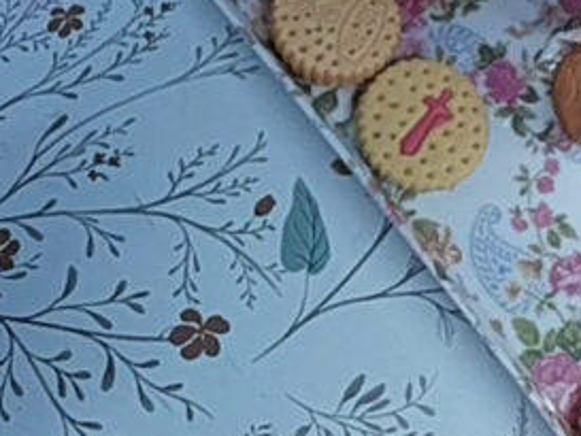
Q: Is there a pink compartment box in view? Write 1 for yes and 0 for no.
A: 0
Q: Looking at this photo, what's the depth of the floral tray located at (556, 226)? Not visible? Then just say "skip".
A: Approximately 25.5 centimetres.
